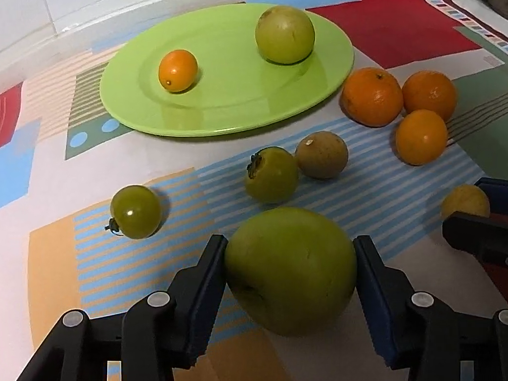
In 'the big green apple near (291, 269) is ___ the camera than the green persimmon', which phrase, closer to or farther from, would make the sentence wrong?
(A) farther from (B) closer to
(A) farther from

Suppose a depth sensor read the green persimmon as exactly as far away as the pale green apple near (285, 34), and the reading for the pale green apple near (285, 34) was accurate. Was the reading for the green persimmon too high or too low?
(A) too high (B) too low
(A) too high

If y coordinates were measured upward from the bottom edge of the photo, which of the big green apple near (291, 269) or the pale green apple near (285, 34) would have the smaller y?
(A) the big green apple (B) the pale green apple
(A) the big green apple

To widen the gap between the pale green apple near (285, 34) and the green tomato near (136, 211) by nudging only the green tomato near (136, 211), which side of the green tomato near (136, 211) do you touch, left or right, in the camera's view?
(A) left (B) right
(B) right

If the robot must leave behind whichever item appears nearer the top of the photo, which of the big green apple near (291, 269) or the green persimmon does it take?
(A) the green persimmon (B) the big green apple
(B) the big green apple

